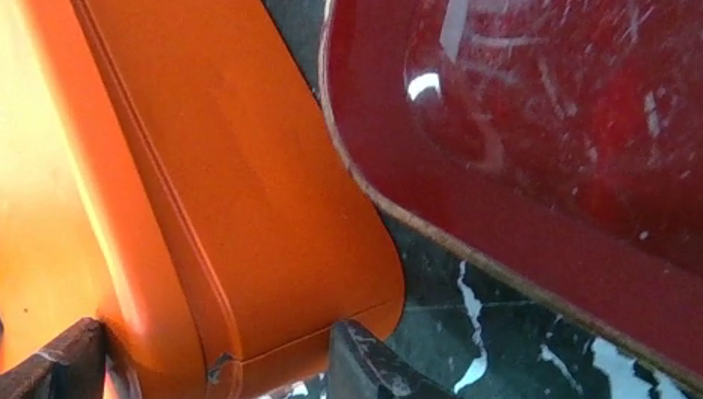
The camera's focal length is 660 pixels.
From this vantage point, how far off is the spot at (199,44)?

158 mm

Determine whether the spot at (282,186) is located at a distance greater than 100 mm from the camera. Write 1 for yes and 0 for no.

1

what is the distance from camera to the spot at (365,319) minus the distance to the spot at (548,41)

21 mm

